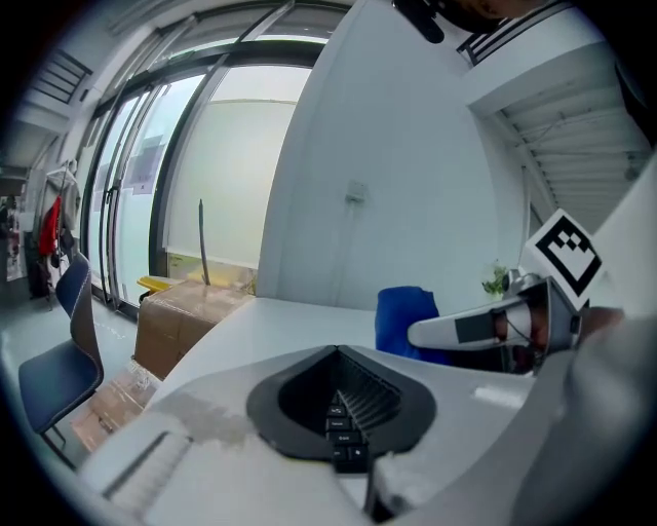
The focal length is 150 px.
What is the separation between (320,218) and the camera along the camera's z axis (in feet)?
2.170

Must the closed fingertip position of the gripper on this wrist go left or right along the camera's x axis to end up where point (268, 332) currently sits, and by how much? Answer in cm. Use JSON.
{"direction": "left", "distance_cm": 16.9}

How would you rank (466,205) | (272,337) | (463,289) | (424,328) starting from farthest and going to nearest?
(463,289), (466,205), (272,337), (424,328)

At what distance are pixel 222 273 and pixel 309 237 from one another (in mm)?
764

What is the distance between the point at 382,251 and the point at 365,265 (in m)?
0.108

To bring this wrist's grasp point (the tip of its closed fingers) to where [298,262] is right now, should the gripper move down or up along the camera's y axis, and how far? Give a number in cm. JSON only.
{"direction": "up", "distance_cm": 6.8}

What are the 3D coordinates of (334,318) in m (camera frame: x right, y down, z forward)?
(0.004, 0.182, 0.509)

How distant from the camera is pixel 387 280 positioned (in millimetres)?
755

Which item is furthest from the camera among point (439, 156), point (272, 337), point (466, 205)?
point (466, 205)

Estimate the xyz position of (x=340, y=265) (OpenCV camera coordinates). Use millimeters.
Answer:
(34, -1, 709)

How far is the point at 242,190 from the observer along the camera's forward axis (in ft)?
2.842

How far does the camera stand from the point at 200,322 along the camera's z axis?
1.198 ft

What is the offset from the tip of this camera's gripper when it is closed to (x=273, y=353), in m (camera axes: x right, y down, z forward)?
(-0.130, 0.129, 0.172)

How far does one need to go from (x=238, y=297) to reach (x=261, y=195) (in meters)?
0.655

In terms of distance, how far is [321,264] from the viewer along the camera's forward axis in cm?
69.6

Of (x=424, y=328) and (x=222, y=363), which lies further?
(x=222, y=363)

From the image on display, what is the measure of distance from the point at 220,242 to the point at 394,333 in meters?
1.153

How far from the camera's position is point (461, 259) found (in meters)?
0.811

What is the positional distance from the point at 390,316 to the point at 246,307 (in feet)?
1.524

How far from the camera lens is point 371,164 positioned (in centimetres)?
64.8

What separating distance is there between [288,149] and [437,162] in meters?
0.806

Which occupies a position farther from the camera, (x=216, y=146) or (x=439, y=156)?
(x=216, y=146)

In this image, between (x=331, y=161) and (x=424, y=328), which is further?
(x=331, y=161)

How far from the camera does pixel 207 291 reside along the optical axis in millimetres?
570

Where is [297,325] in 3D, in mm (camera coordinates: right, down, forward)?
(-102, 171, 421)

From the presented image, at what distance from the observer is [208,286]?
625mm

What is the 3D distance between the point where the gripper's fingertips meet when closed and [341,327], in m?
0.375
